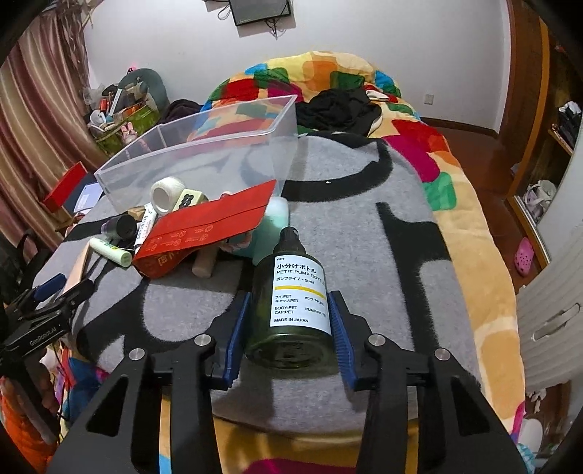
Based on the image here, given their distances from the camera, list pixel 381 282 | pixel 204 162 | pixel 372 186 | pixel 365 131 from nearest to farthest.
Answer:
1. pixel 381 282
2. pixel 204 162
3. pixel 372 186
4. pixel 365 131

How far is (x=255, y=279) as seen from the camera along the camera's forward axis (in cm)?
11.5

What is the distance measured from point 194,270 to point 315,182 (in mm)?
149

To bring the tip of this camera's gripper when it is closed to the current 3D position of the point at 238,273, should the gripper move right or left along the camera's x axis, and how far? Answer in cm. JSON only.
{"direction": "left", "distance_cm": 3.6}

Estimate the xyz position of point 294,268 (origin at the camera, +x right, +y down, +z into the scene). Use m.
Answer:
(0.004, 0.013, 0.109)

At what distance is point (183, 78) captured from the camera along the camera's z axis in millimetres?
1343

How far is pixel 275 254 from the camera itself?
0.388ft

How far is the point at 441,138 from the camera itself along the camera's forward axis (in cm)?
47.4

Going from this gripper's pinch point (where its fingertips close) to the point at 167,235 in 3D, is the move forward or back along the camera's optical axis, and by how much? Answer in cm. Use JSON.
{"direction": "forward", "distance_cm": 2.2}

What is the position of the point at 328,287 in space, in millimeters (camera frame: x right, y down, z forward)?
(27, 30, 145)

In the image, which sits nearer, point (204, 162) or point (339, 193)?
point (204, 162)

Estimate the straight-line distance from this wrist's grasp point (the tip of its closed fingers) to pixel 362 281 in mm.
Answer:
53

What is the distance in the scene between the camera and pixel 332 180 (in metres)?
0.229

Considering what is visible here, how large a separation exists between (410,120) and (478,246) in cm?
46.7

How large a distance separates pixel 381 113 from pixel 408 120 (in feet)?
0.291

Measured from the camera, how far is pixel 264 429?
10.0cm

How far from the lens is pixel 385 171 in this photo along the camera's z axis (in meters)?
0.226

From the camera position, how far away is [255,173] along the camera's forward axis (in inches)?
7.69

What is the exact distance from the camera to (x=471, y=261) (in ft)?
0.892

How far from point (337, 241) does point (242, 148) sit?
0.110 m

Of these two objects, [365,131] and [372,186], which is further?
[365,131]

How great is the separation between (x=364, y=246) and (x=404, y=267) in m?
0.035

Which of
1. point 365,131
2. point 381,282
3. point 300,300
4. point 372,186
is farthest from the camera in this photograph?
point 365,131

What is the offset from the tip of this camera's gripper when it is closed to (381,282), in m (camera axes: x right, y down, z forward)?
(0.063, -0.009, 0.012)

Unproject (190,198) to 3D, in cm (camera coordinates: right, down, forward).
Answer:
(-9.0, -4.1, 19.6)

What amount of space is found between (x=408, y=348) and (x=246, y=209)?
5.01 inches

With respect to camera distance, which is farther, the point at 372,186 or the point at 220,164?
the point at 372,186
